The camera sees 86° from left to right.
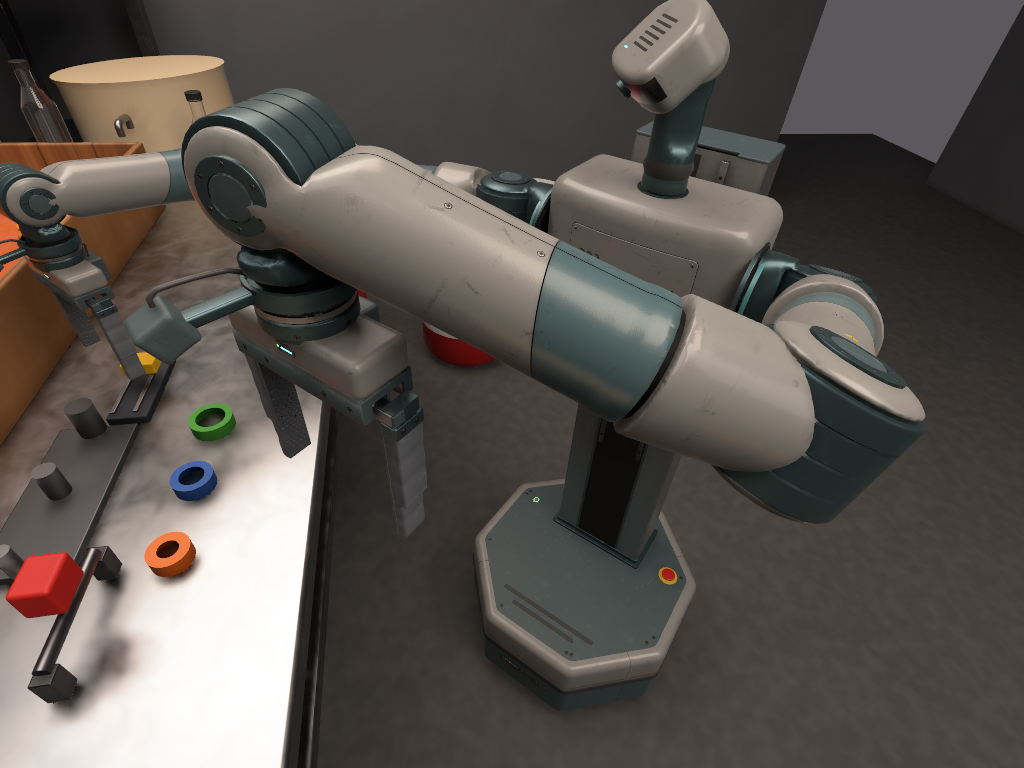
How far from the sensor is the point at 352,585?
5.308 ft

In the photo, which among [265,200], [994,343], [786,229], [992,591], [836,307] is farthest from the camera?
[786,229]

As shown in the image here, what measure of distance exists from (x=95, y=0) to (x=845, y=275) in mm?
3393

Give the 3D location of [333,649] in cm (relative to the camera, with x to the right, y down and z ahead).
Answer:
(-48.4, 72.0, 147.8)

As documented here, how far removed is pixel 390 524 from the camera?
178.3cm

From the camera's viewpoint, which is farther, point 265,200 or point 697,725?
point 697,725

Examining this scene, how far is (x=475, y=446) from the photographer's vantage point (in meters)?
2.059

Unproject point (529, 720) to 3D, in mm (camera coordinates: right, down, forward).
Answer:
(44, 847, 1372)

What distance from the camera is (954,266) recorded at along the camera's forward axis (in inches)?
133.40

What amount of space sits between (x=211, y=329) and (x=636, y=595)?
44.93 inches

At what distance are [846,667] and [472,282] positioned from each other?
1771mm

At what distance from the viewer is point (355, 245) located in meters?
0.268

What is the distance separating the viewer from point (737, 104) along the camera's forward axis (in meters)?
3.366

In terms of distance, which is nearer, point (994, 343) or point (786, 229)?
point (994, 343)

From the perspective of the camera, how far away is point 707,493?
194.5cm

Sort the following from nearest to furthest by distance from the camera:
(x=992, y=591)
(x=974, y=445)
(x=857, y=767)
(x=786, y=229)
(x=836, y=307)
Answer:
(x=836, y=307), (x=857, y=767), (x=992, y=591), (x=974, y=445), (x=786, y=229)

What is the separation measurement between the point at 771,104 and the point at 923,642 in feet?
10.243

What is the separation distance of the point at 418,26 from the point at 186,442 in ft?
9.004

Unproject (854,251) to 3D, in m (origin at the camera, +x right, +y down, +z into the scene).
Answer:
(2.184, -0.845, 3.477)

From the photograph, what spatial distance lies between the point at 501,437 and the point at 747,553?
0.935m

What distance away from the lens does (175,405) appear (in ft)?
3.001

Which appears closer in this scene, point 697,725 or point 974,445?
point 697,725

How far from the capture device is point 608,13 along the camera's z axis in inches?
115.00
